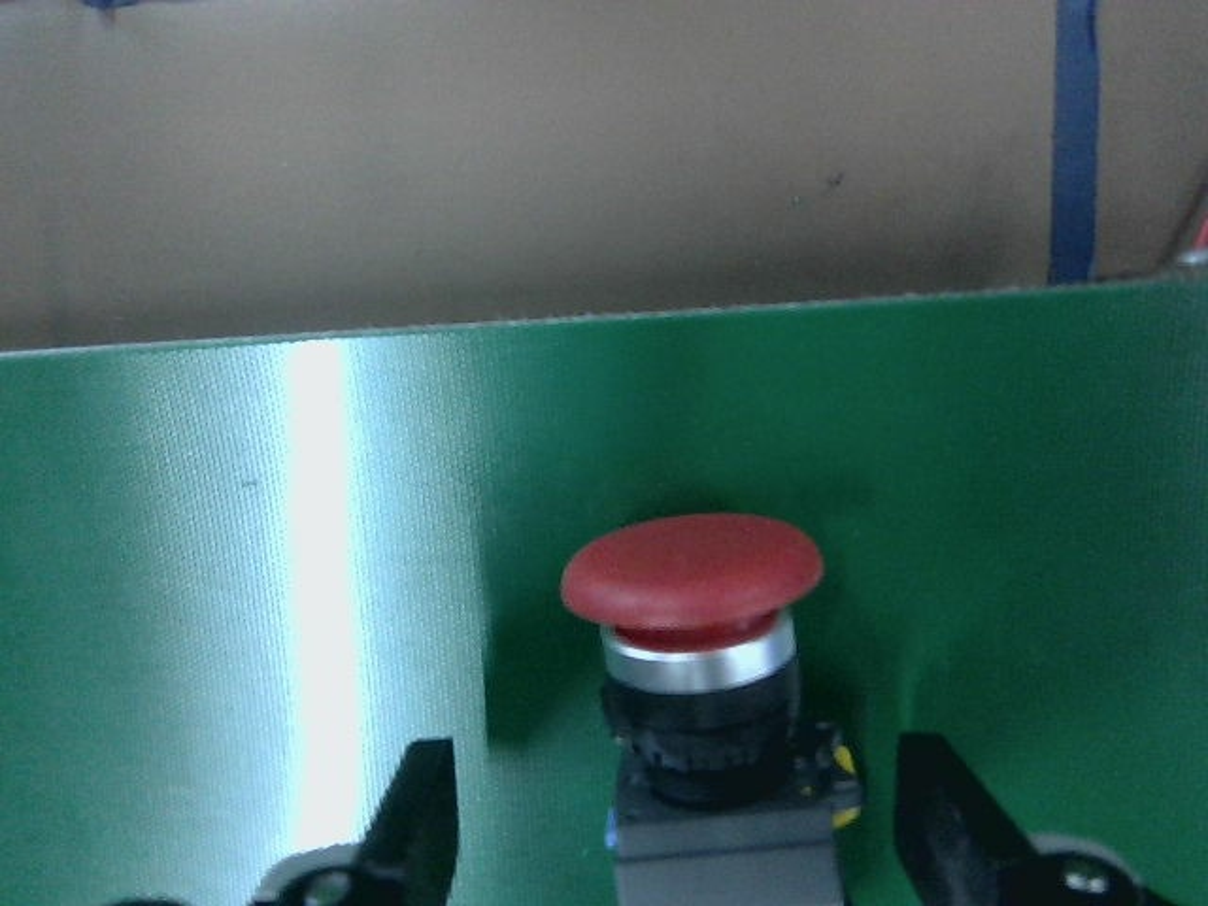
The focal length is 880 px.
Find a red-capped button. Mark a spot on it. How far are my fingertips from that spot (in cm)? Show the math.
Where the fingertips would meet: at (672, 769), depth ≈ 16.0 cm
Red-capped button: at (682, 584), depth ≈ 12.8 cm
Ahead = object depth - fingertip depth = 12.8 - 16.0 = -3.2 cm
Right of the fingertips ≈ -0.1 cm
Down from the fingertips ≈ -3.9 cm
Straight-line distance = sqrt(ahead^2 + right^2 + down^2) = sqrt((-3.2)^2 + (-0.1)^2 + (-3.9)^2) = 5.0 cm
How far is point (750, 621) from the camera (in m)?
0.13
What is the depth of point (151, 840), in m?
0.17
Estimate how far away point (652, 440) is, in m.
0.15
